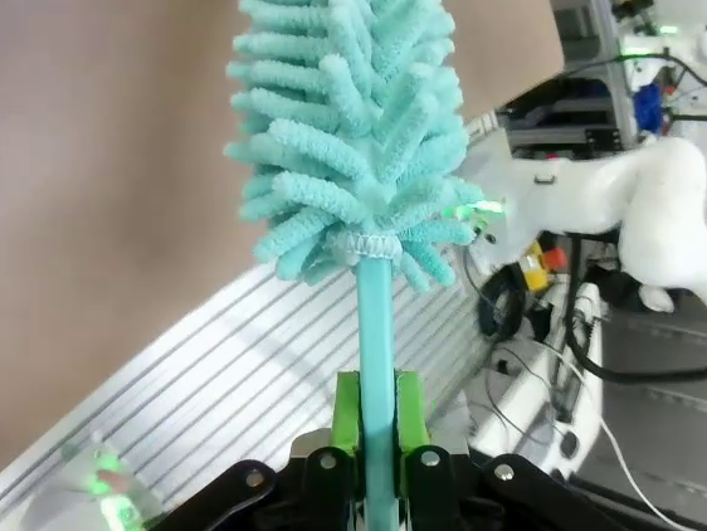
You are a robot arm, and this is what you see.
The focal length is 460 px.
- Is it the case that point (339, 442) lies farther from the camera than point (486, 524)? (yes/no)
- yes
- Could you estimate how far point (476, 311) is from the camera?
- 84.2 centimeters
- How much depth separates point (58, 30) from point (193, 45)?
- 7.0 centimeters
- In this image, is point (186, 224) over 20 centimeters away from the camera? (yes/no)
- yes
- Calculate the distance from point (339, 442) to point (476, 311).
- 76.8 centimeters
- Guess how far point (459, 394) is from the lens.
- 84.2 centimeters
- Now find how far point (58, 30) is from point (193, 45).
- 10.9 centimeters
- I'm wondering how far point (186, 224) is from point (459, 394).
- 66.7 centimeters
